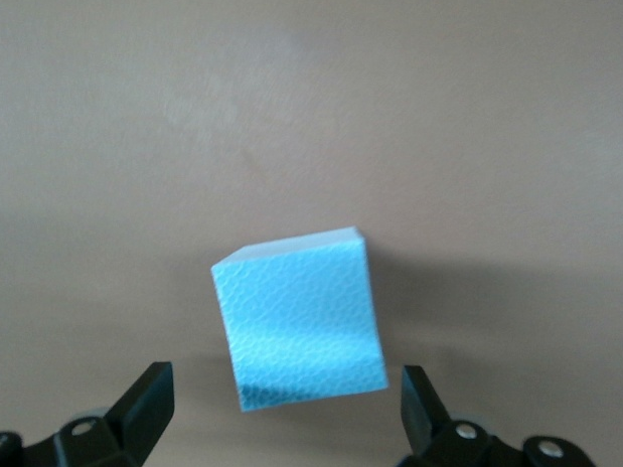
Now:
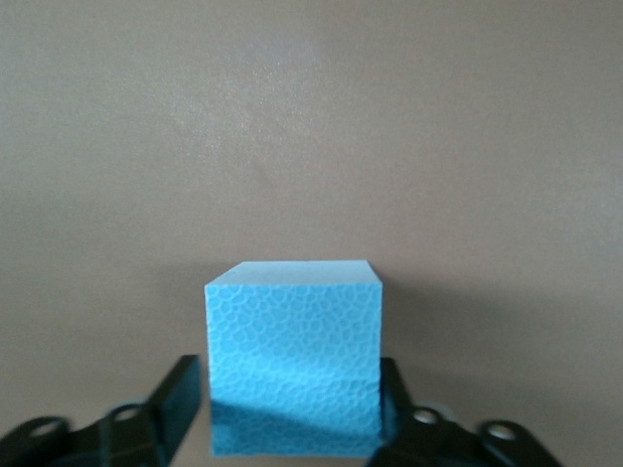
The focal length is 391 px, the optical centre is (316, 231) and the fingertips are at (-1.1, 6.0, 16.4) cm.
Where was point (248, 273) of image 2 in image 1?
[248, 252]
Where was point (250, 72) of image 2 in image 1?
[231, 68]
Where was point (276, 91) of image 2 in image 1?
[257, 83]
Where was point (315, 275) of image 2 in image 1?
[306, 243]
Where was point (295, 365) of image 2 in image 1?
[300, 322]
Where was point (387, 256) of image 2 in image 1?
[372, 225]
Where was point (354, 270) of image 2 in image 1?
[340, 234]
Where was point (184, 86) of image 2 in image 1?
[173, 86]
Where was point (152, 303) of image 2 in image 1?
[164, 287]
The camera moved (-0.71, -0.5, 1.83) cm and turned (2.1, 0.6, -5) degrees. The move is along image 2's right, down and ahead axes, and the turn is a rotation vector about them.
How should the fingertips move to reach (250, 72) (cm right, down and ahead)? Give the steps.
In image 1: (231, 68)
Lens distortion: small
Without the rotation = (231, 68) rotated by (-2.1, -0.6, 5) degrees = (242, 77)
Shift in x = 242 - 250 = -8 px, too small to triangulate
Depth by eye ≈ 18.5 cm
Right of the camera = (x - centre x) × depth / focal length = (250 - 316) × 18.5 / 391 = -3.1 cm
Down from the camera = (y - centre y) × depth / focal length = (72 - 231) × 18.5 / 391 = -7.5 cm
Offset = (right, down, depth) - fingertips = (-3.1, -7.5, 18.5) - (-1.1, 6.0, 16.4) = (-2.0, -13.5, 2.1) cm
Between the fingers? no
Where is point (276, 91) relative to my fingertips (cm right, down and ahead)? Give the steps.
In image 1: (257, 83)
Lens distortion: small
Without the rotation = (257, 83) rotated by (-2.1, -0.6, 5) degrees = (266, 94)
Shift in x = 266 - 276 = -10 px
Pixels from centre = 266 - 316 = -50 px
Depth = (focal length × move right - pixels from centre × move ahead) / shift = (391 × (-0.71) - (-50) × 1.83) / (-10) = (-277.61 - (-91.5)) / (-10) = -186.11 / (-10) = 18.6 cm
Right of the camera = (x - centre x) × depth / focal length = (276 - 316) × 18.6 / 391 = -1.9 cm
Down from the camera = (y - centre y) × depth / focal length = (91 - 231) × 18.6 / 391 = -6.7 cm
Offset = (right, down, depth) - fingertips = (-1.9, -6.7, 18.6) - (-1.1, 6.0, 16.4) = (-0.8, -12.7, 2.2) cm
Between the fingers? no
